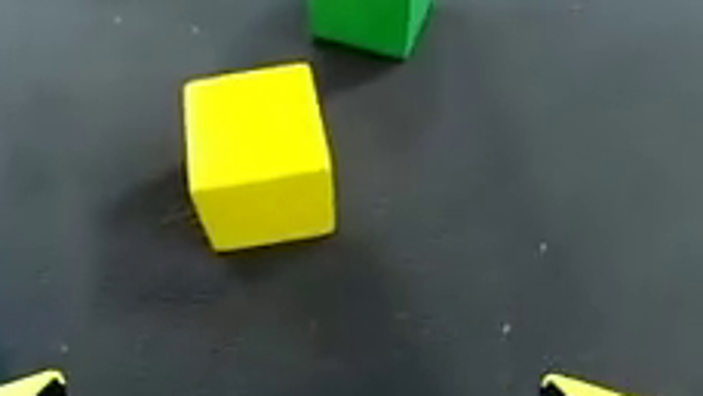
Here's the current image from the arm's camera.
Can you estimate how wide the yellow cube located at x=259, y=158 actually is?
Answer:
0.029 m.
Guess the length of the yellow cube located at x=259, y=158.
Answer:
0.041 m.
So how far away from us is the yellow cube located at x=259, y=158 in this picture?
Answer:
0.137 m.
